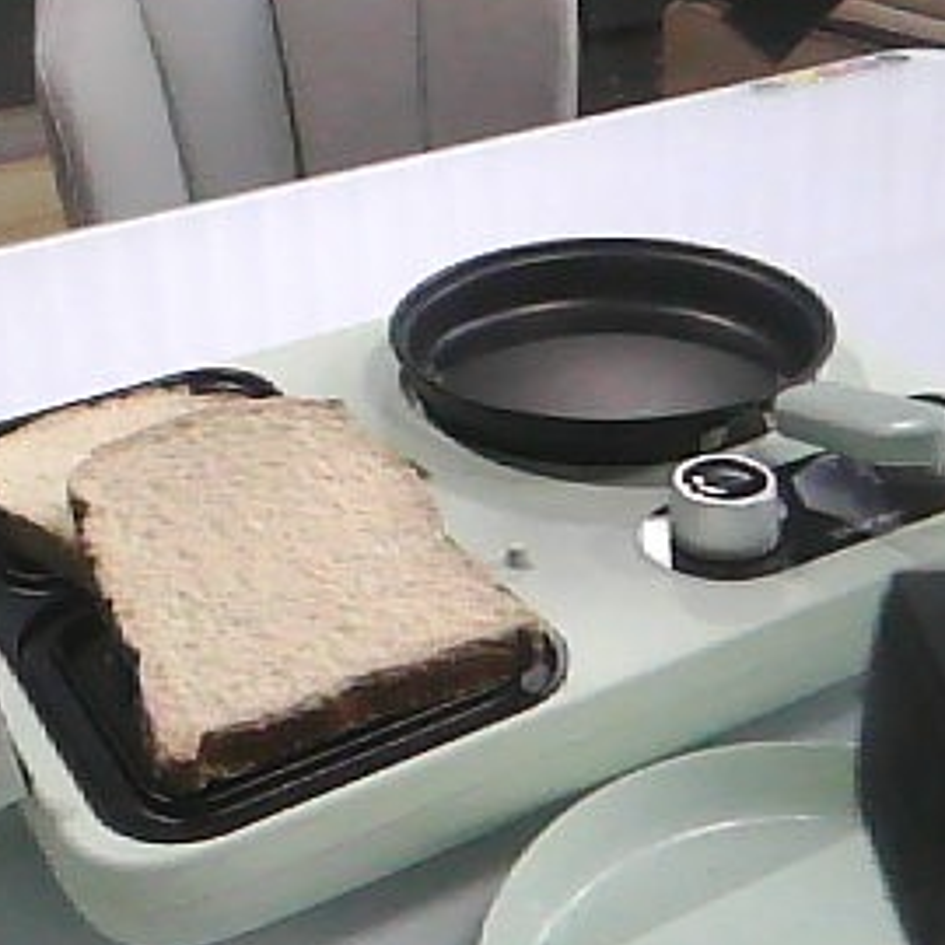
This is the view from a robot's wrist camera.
[request] Any idea how wide the bread at column 292, row 593 is (meters)?
[reply] 0.099
